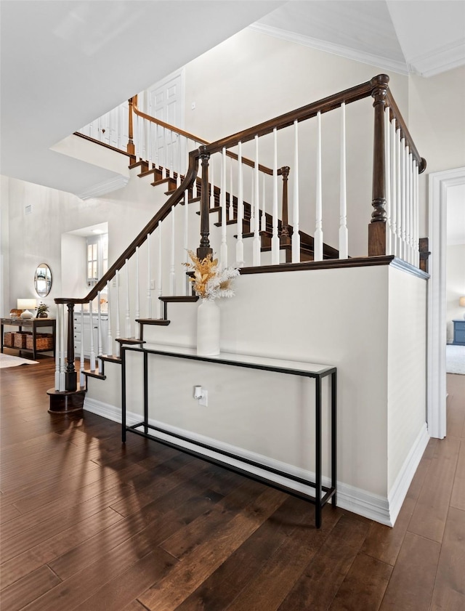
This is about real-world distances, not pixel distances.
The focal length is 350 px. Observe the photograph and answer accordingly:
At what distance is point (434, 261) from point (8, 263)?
9.06 meters

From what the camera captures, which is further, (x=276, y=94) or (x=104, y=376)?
(x=276, y=94)

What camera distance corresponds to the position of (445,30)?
255 centimetres

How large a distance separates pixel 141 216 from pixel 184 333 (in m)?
2.86

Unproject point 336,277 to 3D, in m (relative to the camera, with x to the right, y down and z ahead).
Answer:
(0.57, -0.16, 1.92)

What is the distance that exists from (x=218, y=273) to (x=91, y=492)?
1507 mm

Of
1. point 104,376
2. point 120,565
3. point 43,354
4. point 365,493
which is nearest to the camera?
point 120,565

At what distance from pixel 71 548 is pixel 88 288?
240 inches

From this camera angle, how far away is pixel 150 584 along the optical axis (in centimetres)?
137

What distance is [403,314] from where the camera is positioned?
82.6 inches

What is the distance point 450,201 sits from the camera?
5070 millimetres

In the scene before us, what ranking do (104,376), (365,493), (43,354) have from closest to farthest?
(365,493), (104,376), (43,354)

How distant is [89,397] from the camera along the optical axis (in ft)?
11.8

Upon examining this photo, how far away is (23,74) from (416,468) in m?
4.02

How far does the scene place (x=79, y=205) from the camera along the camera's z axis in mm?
6156

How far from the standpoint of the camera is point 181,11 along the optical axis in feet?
6.79

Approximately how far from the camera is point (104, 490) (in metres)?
2.05

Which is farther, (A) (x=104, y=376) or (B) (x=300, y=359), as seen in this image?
(A) (x=104, y=376)

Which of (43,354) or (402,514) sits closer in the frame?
(402,514)

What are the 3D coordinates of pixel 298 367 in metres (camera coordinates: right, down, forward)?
(0.36, 0.33, 1.88)

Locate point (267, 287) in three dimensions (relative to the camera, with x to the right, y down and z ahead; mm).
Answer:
(219, -115, 2213)

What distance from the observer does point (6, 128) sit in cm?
351

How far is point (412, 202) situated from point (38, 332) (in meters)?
7.40
